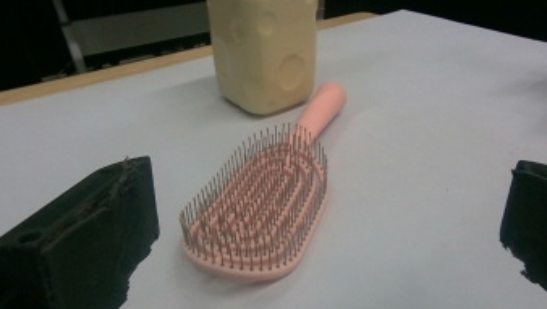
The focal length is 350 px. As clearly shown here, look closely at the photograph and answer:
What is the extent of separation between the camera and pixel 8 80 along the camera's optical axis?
1.499 metres

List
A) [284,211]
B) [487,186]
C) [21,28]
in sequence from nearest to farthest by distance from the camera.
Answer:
[284,211]
[487,186]
[21,28]

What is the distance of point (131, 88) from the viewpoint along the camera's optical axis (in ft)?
1.334

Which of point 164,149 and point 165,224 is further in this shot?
point 164,149

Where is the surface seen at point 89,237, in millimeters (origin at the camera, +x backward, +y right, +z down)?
(-66, -34, 15)

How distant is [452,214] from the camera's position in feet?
0.752

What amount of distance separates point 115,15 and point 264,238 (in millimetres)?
1700

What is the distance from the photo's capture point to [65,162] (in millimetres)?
290

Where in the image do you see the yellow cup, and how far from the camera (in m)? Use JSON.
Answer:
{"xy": [264, 41], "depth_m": 0.296}

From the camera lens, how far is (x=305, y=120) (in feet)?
0.958

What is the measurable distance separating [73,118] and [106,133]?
0.050 meters

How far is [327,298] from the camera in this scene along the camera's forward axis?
7.20 inches

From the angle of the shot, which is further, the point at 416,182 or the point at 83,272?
the point at 416,182

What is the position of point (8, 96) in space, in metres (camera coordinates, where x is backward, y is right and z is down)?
(-0.445, -0.319, -0.070)

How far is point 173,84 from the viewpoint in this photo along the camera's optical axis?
0.413m

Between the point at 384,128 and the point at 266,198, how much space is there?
0.150m

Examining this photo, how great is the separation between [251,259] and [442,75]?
0.359 m

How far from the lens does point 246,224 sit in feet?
0.690
